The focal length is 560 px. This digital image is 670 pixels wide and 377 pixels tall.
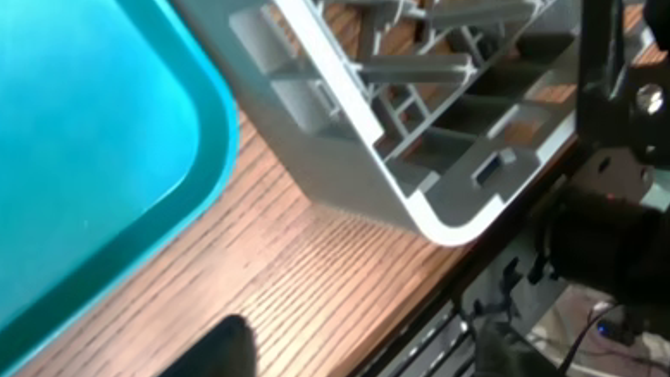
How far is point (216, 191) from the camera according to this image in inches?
10.61

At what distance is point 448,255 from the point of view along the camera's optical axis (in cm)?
36.5

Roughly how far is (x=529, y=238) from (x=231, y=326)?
0.31m

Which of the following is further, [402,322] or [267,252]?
[402,322]

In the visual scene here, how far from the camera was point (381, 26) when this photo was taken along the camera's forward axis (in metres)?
0.30

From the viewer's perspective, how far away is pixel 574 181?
1.245 ft

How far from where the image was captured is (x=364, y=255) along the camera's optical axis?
1.097 feet

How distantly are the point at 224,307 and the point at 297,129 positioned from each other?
0.358ft

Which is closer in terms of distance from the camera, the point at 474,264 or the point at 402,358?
the point at 402,358

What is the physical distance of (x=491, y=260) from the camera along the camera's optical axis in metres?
0.36

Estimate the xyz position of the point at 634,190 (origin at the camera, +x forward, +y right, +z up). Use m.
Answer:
(0.414, 0.229, -0.002)

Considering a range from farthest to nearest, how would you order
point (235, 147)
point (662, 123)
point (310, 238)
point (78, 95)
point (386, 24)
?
point (310, 238), point (386, 24), point (235, 147), point (78, 95), point (662, 123)

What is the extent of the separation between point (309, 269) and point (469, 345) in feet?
0.41

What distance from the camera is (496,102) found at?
30.5 centimetres

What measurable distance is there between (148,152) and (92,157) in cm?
2.4

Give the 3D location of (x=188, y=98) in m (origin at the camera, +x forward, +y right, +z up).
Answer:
(0.270, -0.070, 0.043)

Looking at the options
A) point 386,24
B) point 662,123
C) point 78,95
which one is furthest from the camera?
point 386,24

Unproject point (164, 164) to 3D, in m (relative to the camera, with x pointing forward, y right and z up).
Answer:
(0.271, -0.081, 0.012)

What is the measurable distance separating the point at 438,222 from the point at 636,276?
13.9 centimetres

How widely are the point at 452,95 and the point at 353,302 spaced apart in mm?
136

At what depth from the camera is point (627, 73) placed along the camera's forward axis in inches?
5.88

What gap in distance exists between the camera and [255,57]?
0.23 meters

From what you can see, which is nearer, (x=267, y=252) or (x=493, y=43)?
(x=267, y=252)
